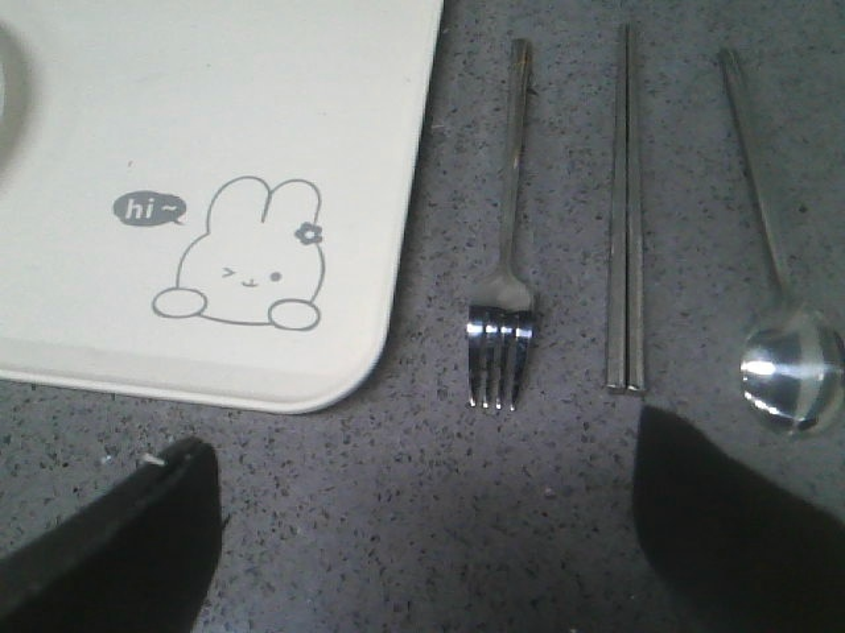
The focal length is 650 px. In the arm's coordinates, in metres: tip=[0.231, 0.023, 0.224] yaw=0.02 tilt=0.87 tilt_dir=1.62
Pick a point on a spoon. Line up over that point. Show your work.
Spoon: pixel (794, 355)
Where the gripper would land: (448, 564)
Gap right in the picture ≈ 0.129 m
Gap up in the picture ≈ 0.070 m
Picture right, in the arm's axes = (cos(yaw), sin(yaw)) = (cos(0.02), sin(0.02)) = (1.000, 0.020)
Picture up, in the arm's axes = (-sin(yaw), cos(yaw)) = (-0.020, 1.000)
Move = gap right × picture right + gap up × picture up = 0.129 × (1.000, 0.020) + 0.070 × (-0.020, 1.000) = (0.128, 0.073) m
Target = tip + move = (0.231, 0.023) + (0.128, 0.073) = (0.359, 0.096) m
Length of the move = √(0.128² + 0.073²) = 0.147 m
Lined up to begin with (within 0.02 m)? 0.147 ≥ 0.02, so no
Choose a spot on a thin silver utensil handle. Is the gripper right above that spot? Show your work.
Thin silver utensil handle: pixel (520, 49)
Where the gripper would land: (448, 564)
Gap right in the picture ≈ 0.043 m
Gap up in the picture ≈ 0.231 m
Picture right, in the arm's axes = (cos(yaw), sin(yaw)) = (cos(0.02), sin(0.02)) = (1.000, 0.020)
Picture up, in the arm's axes = (-sin(yaw), cos(yaw)) = (-0.020, 1.000)
Move = gap right × picture right + gap up × picture up = 0.043 × (1.000, 0.020) + 0.231 × (-0.020, 1.000) = (0.038, 0.232) m
Target = tip + move = (0.231, 0.023) + (0.038, 0.232) = (0.269, 0.255) m
Length of the move = √(0.038² + 0.232²) = 0.235 m
Lined up (within 0.02 m)? 0.235 ≥ 0.02, so no
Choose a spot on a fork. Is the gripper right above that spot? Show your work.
Fork: pixel (499, 326)
Where the gripper would land: (448, 564)
Gap right in the picture ≈ 0.023 m
Gap up in the picture ≈ 0.085 m
Picture right, in the arm's axes = (cos(yaw), sin(yaw)) = (cos(0.02), sin(0.02)) = (1.000, 0.020)
Picture up, in the arm's axes = (-sin(yaw), cos(yaw)) = (-0.020, 1.000)
Move = gap right × picture right + gap up × picture up = 0.023 × (1.000, 0.020) + 0.085 × (-0.020, 1.000) = (0.021, 0.085) m
Target = tip + move = (0.231, 0.023) + (0.021, 0.085) = (0.252, 0.108) m
Length of the move = √(0.021² + 0.085²) = 0.088 m
Lined up (within 0.02 m)? 0.088 ≥ 0.02, so no
